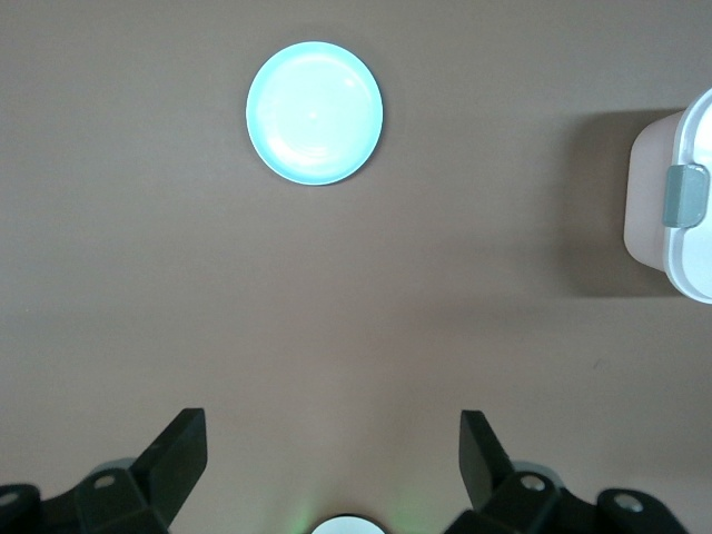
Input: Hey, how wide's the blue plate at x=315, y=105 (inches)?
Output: 7.3 in
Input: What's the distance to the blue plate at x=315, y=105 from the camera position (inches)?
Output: 23.2 in
